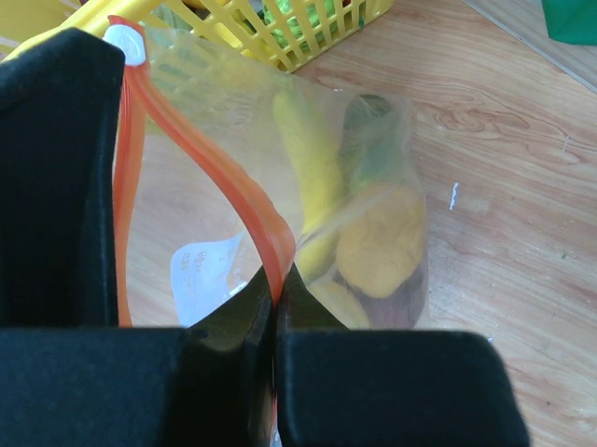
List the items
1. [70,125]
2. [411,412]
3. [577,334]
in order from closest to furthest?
[411,412] < [70,125] < [577,334]

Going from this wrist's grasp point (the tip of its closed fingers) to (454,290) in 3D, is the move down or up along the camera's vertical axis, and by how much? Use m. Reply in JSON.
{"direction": "down", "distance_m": 0.047}

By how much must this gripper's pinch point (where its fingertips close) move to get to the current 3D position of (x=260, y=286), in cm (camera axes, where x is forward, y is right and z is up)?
(-3.8, -0.4, 0.0)

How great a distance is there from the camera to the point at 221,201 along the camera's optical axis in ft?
1.34

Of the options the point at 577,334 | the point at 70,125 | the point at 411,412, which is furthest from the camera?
the point at 577,334

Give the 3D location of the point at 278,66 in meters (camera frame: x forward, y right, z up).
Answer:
(0.339, -0.016, 0.145)

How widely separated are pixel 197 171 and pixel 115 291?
1.128ft

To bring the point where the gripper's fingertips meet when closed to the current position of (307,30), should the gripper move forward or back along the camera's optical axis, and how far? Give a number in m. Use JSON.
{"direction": "forward", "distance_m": 0.145}

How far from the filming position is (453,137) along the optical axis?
1.127 feet

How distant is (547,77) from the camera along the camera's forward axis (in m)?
0.32

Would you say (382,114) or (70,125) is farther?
(382,114)

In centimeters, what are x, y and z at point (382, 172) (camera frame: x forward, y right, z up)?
(35.3, 8.5, 4.7)

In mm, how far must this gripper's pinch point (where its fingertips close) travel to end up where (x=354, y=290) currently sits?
217

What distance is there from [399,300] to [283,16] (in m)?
0.27

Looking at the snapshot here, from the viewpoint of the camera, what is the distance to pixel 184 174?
419 millimetres

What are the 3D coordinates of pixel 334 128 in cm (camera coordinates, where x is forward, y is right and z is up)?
(36.4, 3.9, 9.3)

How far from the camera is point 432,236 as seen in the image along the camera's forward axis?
0.35 m

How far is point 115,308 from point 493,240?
0.34 metres

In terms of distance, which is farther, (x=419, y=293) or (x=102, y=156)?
(x=419, y=293)

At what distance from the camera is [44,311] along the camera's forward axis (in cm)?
7.5

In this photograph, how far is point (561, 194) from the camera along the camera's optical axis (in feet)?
1.05

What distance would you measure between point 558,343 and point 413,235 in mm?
160

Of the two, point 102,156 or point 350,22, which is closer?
point 102,156

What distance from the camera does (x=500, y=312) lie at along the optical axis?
13.27 inches

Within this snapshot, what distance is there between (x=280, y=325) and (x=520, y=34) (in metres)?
0.37

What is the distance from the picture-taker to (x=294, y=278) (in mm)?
119

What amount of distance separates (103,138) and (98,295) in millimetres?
36
